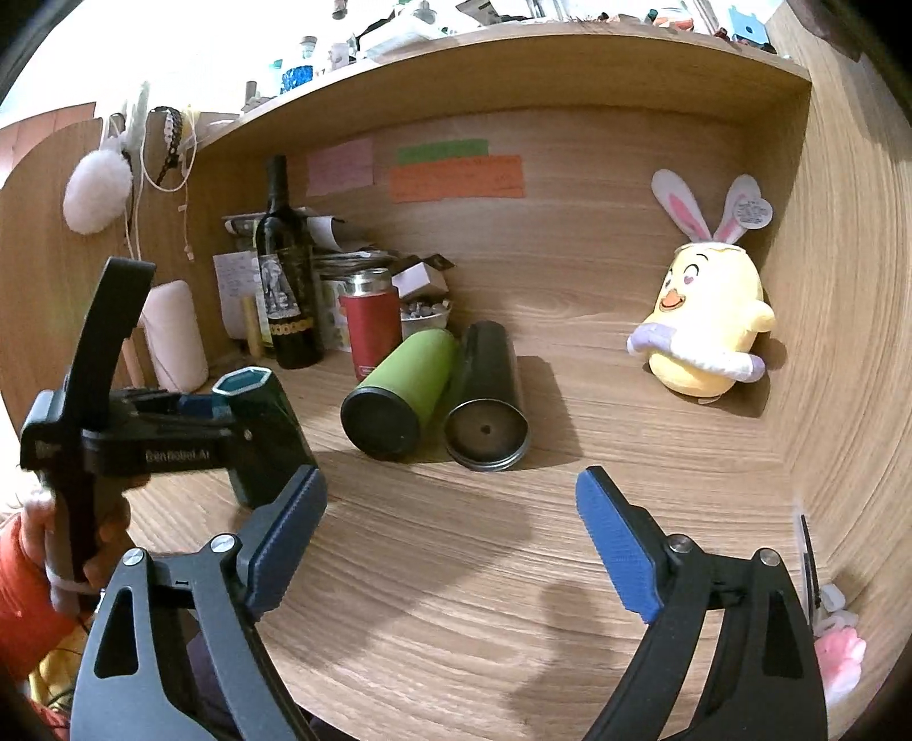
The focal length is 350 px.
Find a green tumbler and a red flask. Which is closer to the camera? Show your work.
Green tumbler: at (387, 412), depth ≈ 25.8 cm
Red flask: at (369, 302), depth ≈ 35.4 cm
Depths: 25.8 < 35.4
Answer: green tumbler
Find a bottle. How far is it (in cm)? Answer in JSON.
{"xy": [283, 237], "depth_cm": 39.2}
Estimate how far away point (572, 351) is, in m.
0.474
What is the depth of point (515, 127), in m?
0.391
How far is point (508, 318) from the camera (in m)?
0.518
